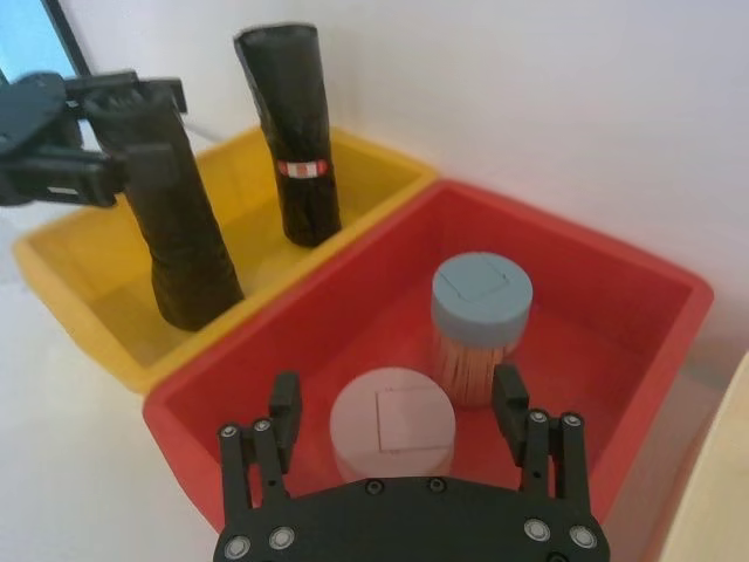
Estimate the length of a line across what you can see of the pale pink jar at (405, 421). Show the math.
Actual size ~ 4.8 cm
Edges: (330, 426), (455, 418)
Size in the image = sqrt((455 - 330)**2 + (426 - 418)**2) = 125 px
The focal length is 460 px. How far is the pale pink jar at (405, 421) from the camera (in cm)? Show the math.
Distance = focal length * actual size / size in the image = 460 * 4.8 / 125 = 17.7 cm
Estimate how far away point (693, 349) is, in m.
0.275
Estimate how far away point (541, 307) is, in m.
0.308
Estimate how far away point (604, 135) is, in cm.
24.9
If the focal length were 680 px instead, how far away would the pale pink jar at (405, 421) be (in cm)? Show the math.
Distance = focal length * actual size / size in the image = 680 * 4.8 / 125 = 26.1 cm
